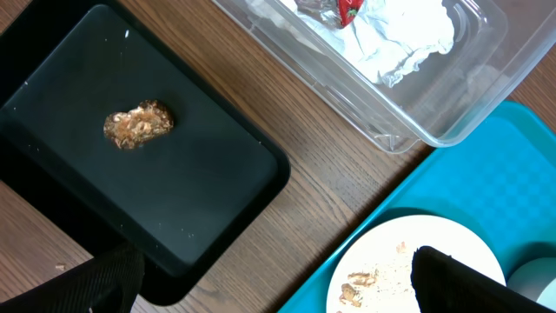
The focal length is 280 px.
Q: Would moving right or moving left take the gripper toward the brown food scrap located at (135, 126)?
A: left
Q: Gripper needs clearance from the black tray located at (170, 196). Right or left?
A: right
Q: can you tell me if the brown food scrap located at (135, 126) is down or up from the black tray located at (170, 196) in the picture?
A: up
